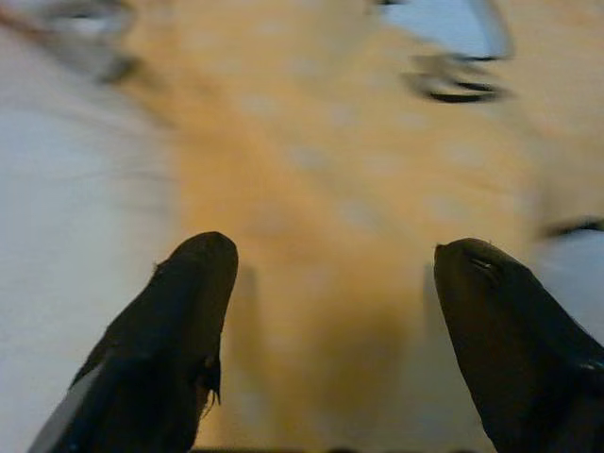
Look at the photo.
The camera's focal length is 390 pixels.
Q1. When you look at this photo, can you tell me which of the two, the spot at pixel column 502, row 279 or the spot at pixel column 118, row 129, is positioned farther away from the camera that took it?
A1. Probably the spot at pixel column 118, row 129.

Q2. If I'm looking through this camera, how far away is the spot at pixel column 25, row 301?
A2. It's roughly 17.4 cm from the lens.

Q3. Depth estimate for the spot at pixel column 474, row 81, please.
A3. The camera is 18.7 cm from the spot at pixel column 474, row 81.

Q4. depth of the spot at pixel column 98, row 269 relative to the spot at pixel column 276, row 276, how much more
A4. 6.2 cm farther.

